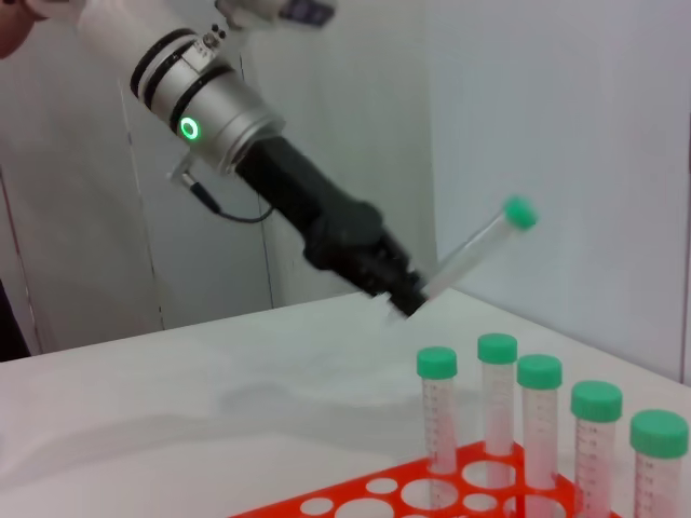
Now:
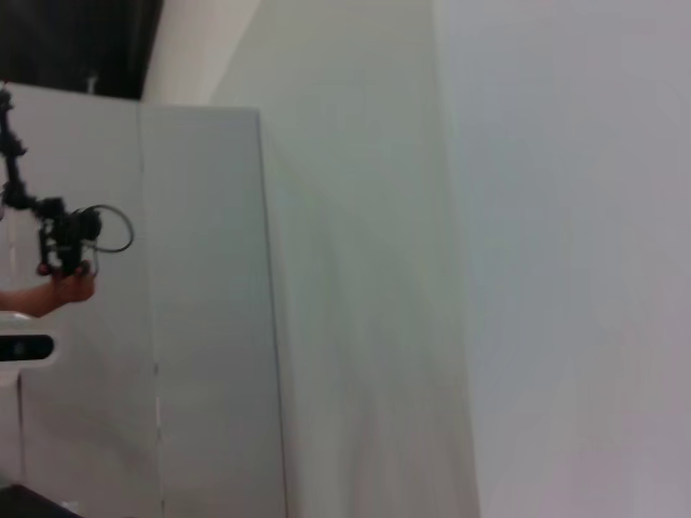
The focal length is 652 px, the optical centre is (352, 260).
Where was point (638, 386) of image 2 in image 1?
[574, 115]
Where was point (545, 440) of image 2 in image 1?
[493, 172]
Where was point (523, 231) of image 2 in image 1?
out of view
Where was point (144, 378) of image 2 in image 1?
[120, 144]
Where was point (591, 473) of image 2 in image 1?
[528, 195]
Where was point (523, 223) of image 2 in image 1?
out of view
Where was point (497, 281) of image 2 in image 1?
[460, 26]
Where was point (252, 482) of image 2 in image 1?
[234, 239]
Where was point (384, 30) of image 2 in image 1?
out of view
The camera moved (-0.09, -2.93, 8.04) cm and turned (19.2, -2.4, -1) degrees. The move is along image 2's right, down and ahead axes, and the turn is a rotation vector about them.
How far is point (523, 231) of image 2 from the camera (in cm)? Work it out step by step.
Same point in image 1: out of view, so can't triangulate
Depth by eye ≈ 72.9 cm
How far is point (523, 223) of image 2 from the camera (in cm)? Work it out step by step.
Same point in image 1: out of view, so can't triangulate
Depth by eye ≈ 72.9 cm
